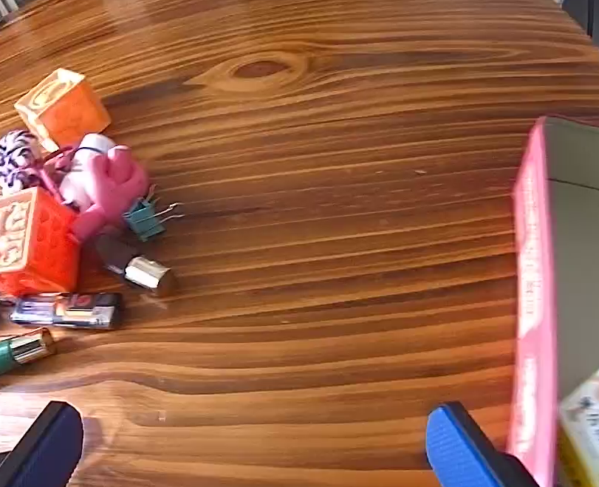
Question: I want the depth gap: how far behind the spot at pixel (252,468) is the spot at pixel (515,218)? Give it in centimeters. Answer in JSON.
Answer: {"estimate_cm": 6}

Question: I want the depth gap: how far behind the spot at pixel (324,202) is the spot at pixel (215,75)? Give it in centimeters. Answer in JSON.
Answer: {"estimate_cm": 10}

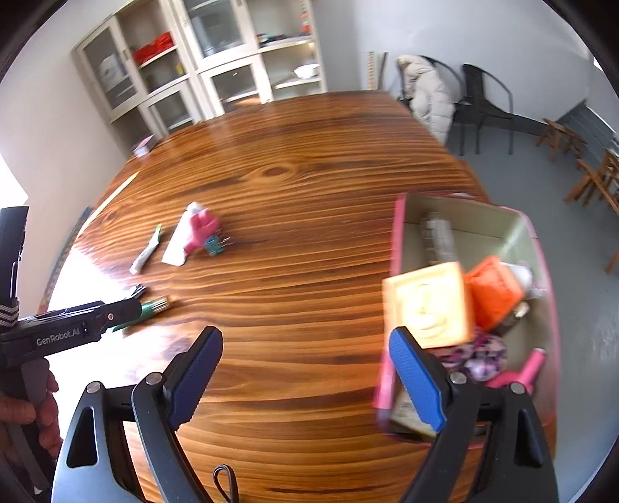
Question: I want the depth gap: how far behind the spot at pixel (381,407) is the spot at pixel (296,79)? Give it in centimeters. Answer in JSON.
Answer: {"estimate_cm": 118}

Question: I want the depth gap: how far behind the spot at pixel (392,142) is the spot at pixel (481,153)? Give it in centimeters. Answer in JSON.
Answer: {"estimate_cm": 108}

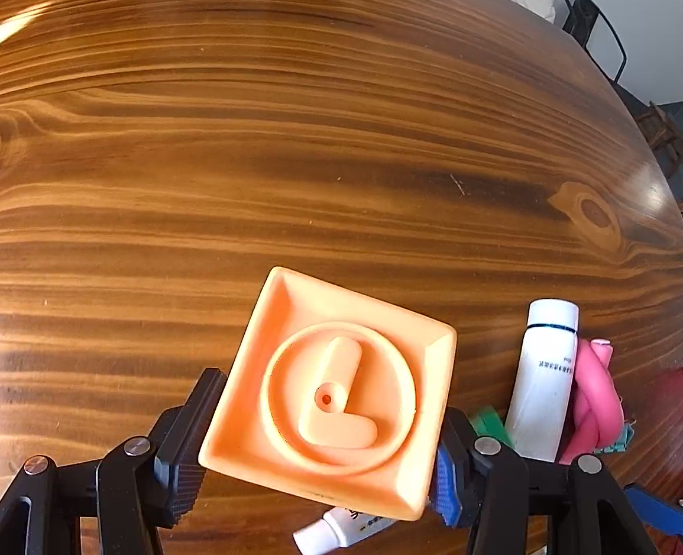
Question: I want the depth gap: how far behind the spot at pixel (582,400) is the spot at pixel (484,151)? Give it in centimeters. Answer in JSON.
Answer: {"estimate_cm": 6}

